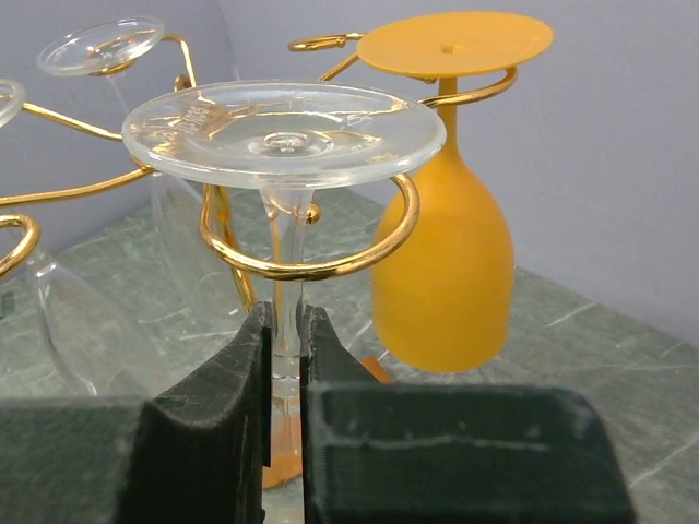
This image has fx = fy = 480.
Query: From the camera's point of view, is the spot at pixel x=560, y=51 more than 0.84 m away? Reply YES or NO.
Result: NO
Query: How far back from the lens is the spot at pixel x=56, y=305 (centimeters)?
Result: The depth is 23.5 cm.
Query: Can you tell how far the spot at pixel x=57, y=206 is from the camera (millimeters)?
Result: Somewhere near 688 mm.
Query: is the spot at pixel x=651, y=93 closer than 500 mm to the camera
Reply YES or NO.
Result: YES
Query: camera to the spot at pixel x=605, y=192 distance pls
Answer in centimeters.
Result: Approximately 45.8 cm.
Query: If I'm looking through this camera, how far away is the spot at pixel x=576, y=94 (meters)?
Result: Roughly 0.423 m.
